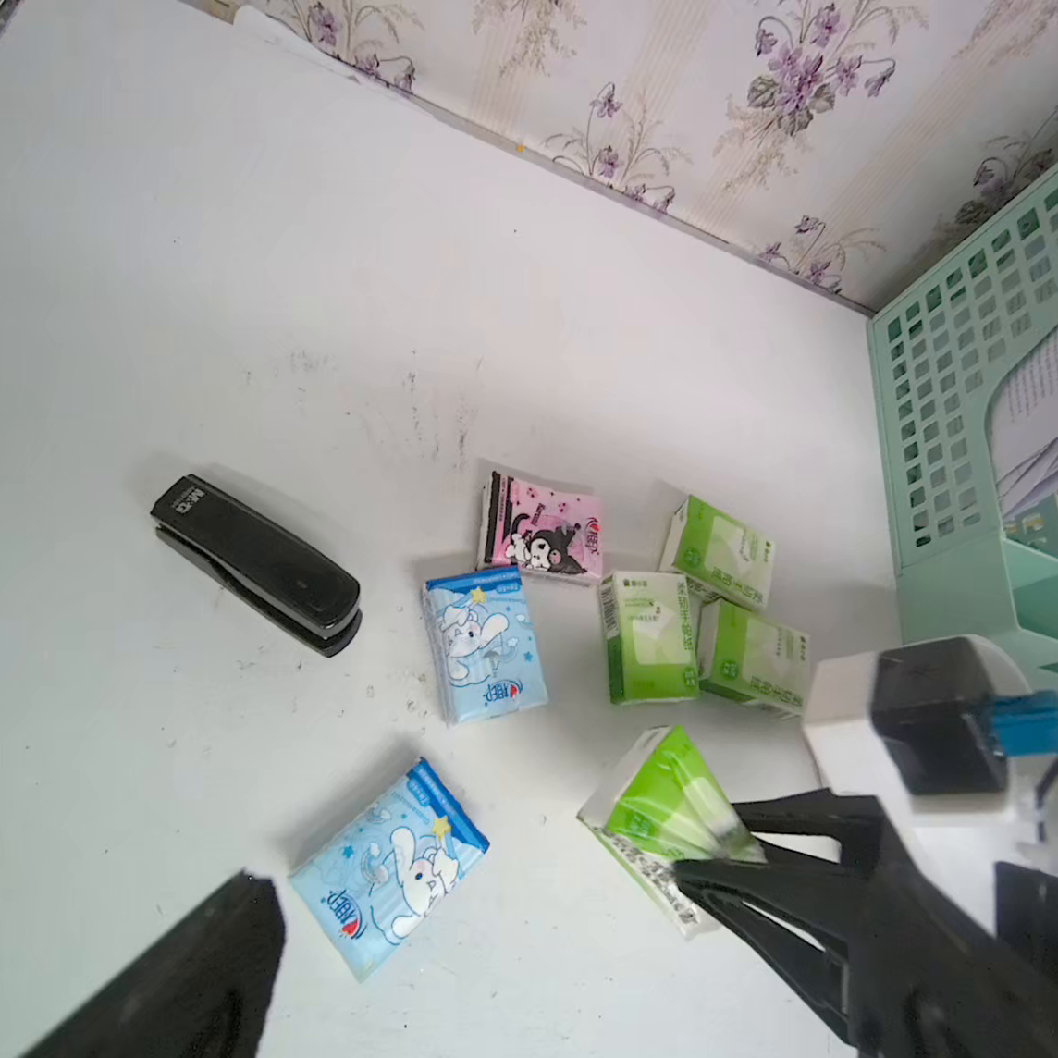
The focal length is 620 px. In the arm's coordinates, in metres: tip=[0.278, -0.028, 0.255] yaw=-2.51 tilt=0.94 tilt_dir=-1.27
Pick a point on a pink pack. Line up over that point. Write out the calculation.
Pink pack: at (540, 523)
Going straight down, the gripper lands at: (379, 854)
Offset right in the image ~ 0.073 m
Offset up in the image ~ 0.166 m
Image right, in the arm's axes = (cos(yaw), sin(yaw)) = (cos(-2.51), sin(-2.51)) = (-0.807, -0.590)
Image up, in the arm's axes = (-sin(yaw), cos(yaw)) = (0.590, -0.807)
Move = offset right * image right + offset up * image up = 0.073 * (-0.807, -0.590) + 0.166 * (0.590, -0.807) = (0.039, -0.177) m
New position = tip + move = (0.278, -0.028) + (0.039, -0.177) = (0.317, -0.205) m
Distance to move = sqrt(0.039**2 + (-0.177)**2) = 0.181 m
Lined up before the move (within 0.02 m)? 0.181 >= 0.02, so no
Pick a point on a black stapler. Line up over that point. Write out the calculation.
Black stapler: at (258, 567)
Going straight down, the gripper lands at: (379, 854)
Offset right in the image ~ -0.069 m
Offset up in the image ~ 0.115 m
Image right, in the arm's axes = (cos(yaw), sin(yaw)) = (cos(-2.51), sin(-2.51)) = (-0.807, -0.590)
Image up, in the arm's axes = (-sin(yaw), cos(yaw)) = (0.590, -0.807)
Move = offset right * image right + offset up * image up = -0.069 * (-0.807, -0.590) + 0.115 * (0.590, -0.807) = (0.124, -0.052) m
New position = tip + move = (0.278, -0.028) + (0.124, -0.052) = (0.402, -0.080) m
Distance to move = sqrt(0.124**2 + (-0.052)**2) = 0.134 m
Lined up before the move (within 0.02 m)? 0.134 >= 0.02, so no
